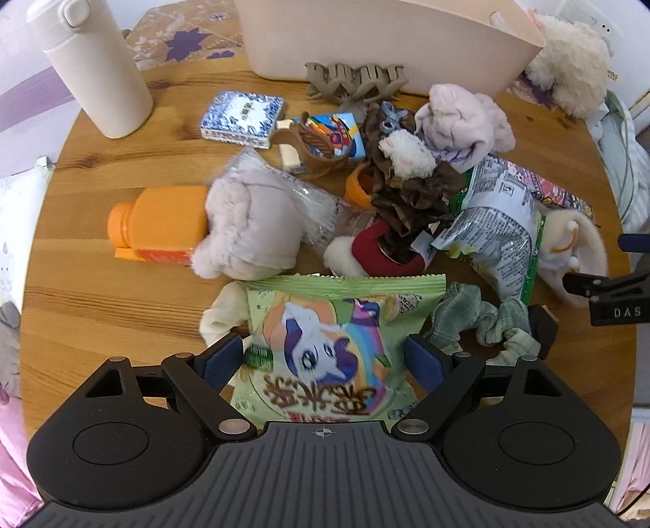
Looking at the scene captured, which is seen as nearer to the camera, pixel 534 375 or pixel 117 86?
pixel 534 375

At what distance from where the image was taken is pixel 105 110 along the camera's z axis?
16.9 centimetres

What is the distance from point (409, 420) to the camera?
6.4 cm

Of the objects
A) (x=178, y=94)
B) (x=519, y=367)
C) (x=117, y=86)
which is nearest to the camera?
(x=519, y=367)

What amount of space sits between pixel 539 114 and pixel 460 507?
15.43 inches

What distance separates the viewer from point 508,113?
0.247 m

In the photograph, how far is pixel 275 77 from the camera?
0.729ft

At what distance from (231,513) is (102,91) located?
0.263 m

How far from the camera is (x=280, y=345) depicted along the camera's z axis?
0.127 m

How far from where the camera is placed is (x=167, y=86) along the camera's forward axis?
0.225 meters

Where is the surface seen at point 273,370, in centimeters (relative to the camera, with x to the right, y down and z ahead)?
(-2.2, 4.3, 12.6)

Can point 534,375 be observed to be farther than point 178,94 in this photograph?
No

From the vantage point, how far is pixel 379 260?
0.165m

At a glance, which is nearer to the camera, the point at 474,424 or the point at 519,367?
the point at 474,424

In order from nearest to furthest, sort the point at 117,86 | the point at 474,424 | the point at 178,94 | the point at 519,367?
the point at 474,424 < the point at 519,367 < the point at 117,86 < the point at 178,94

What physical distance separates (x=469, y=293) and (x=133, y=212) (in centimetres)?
19.9

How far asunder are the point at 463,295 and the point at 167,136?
0.253 meters

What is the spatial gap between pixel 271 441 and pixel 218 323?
10.2 cm

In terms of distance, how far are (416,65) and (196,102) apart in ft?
0.620

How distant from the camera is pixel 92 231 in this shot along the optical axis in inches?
7.52

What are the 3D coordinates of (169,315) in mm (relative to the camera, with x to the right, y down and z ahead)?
(-104, 30, 181)

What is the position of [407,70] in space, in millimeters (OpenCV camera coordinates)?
(66, -160, 197)

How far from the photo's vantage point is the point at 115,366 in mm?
77
